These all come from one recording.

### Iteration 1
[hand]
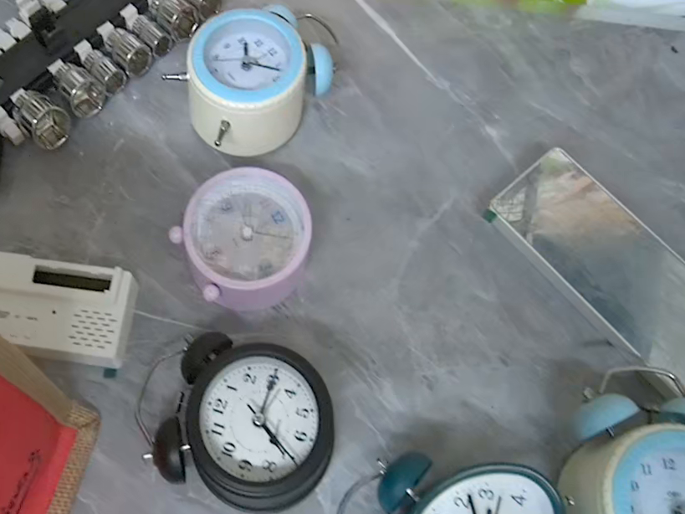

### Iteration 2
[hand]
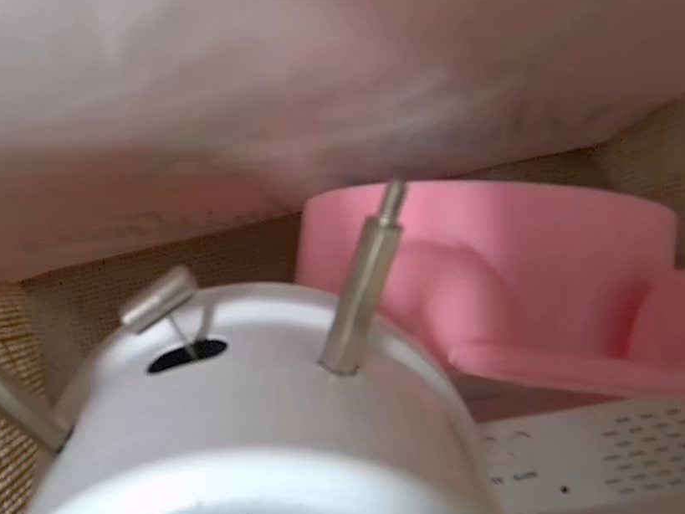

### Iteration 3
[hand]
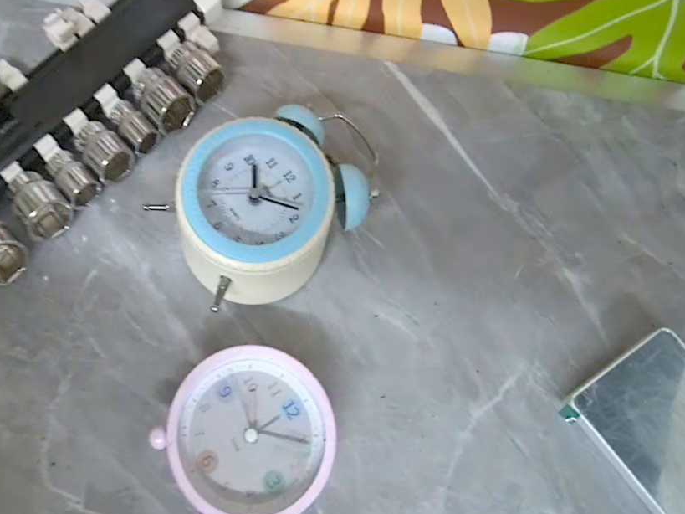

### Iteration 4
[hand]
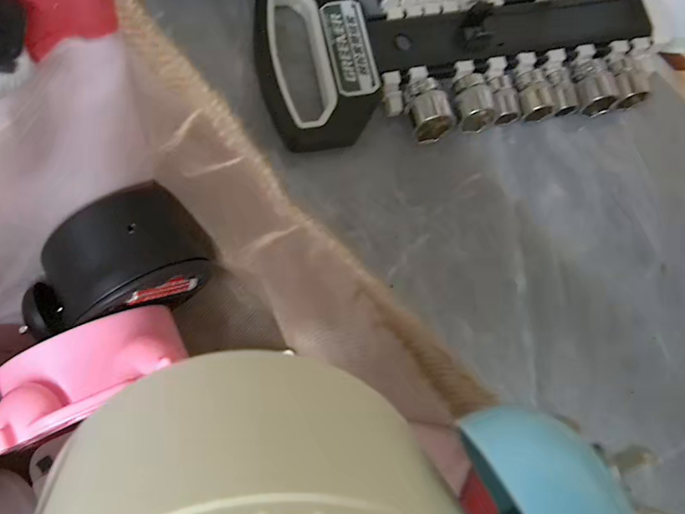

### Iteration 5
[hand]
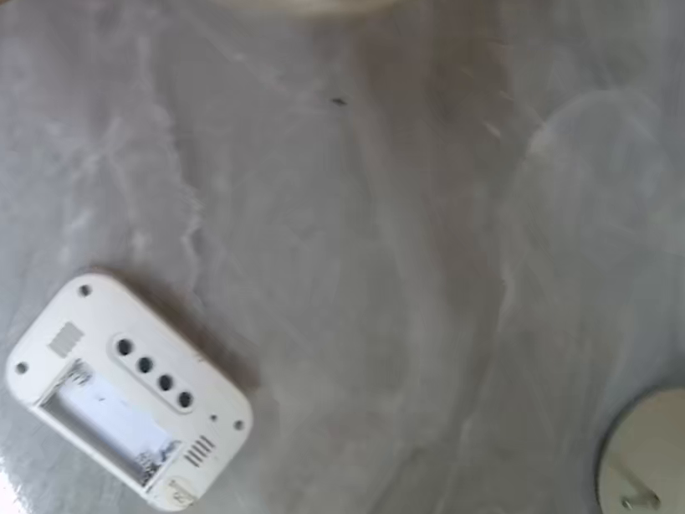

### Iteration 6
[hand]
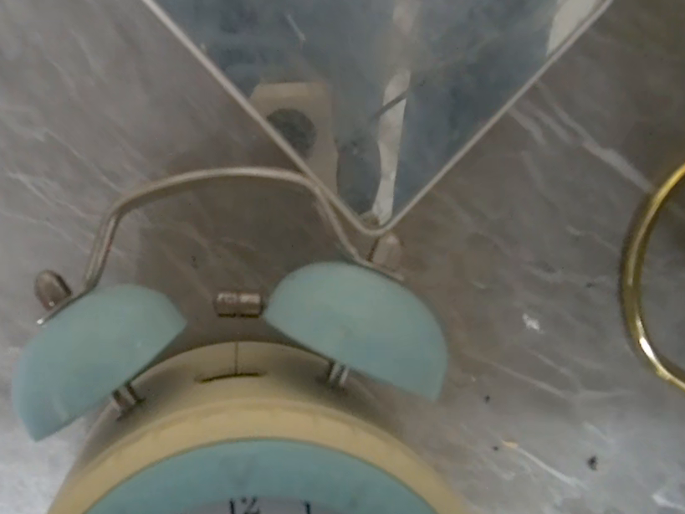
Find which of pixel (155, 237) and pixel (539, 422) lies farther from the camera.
Pixel (539, 422)
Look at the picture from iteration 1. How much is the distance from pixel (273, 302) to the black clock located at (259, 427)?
Roughly 3.4 inches
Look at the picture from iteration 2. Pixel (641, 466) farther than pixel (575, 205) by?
Roughly 2.0 inches
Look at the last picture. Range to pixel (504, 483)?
Roughly 5.8 inches
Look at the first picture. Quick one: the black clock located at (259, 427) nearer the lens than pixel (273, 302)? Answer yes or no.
Yes
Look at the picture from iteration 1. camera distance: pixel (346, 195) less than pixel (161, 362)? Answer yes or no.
No
